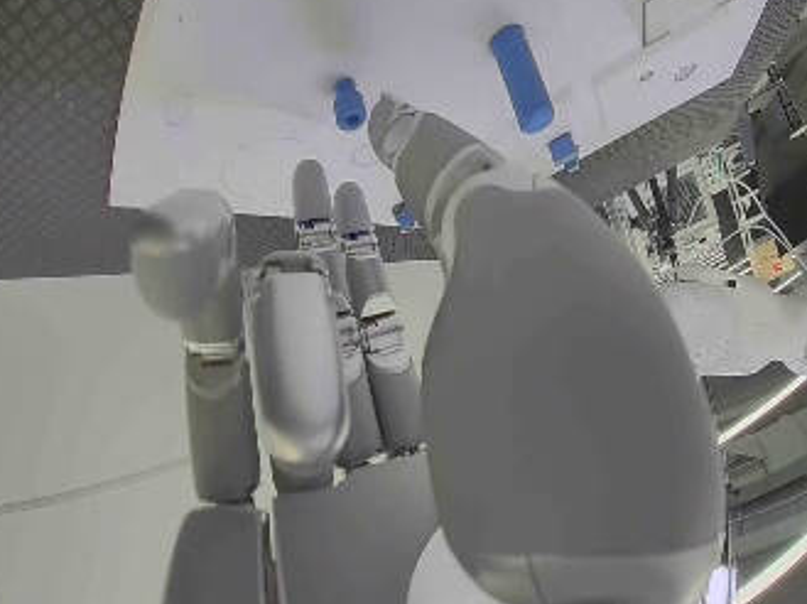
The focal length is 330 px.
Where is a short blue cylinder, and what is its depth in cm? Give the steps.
Location: (521, 74)
Edges: (503, 27), (540, 129)
Size in the image = sqrt((540 - 503)^2 + (129 - 27)^2) = 109 px
Actual size: about 4.3 cm
Distance from the camera = focal length * actual size / size in the image = 330 * 4.3 / 109 = 13.0 cm
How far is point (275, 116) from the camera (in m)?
0.147
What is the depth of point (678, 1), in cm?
12.5
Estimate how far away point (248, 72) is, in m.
0.115
